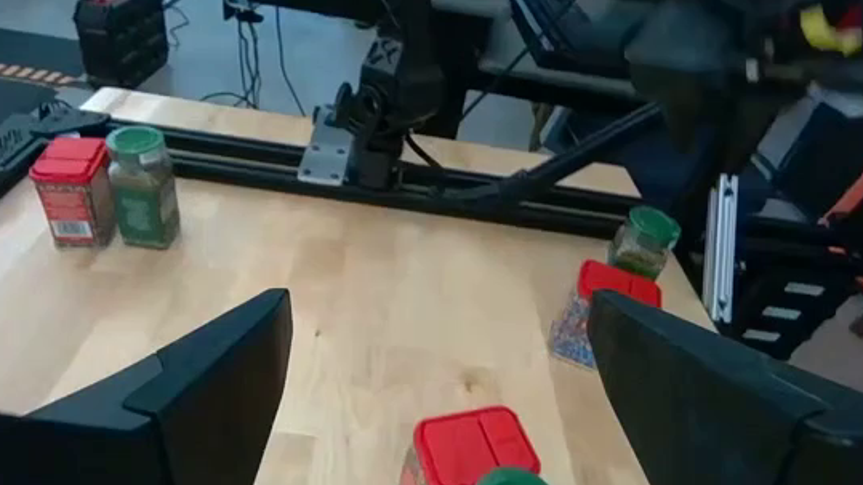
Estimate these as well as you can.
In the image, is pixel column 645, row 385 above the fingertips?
no
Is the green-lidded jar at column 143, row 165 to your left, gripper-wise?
yes
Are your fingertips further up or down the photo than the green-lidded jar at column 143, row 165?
down
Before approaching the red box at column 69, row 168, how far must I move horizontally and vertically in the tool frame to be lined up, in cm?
27.9 centimeters to the left / 4.3 centimeters down
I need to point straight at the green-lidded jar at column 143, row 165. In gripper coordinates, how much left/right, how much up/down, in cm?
21.6 centimeters to the left / 4.1 centimeters down
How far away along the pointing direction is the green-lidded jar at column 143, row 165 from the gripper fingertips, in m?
0.320 meters
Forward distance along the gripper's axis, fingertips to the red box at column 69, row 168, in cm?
32.1 centimeters
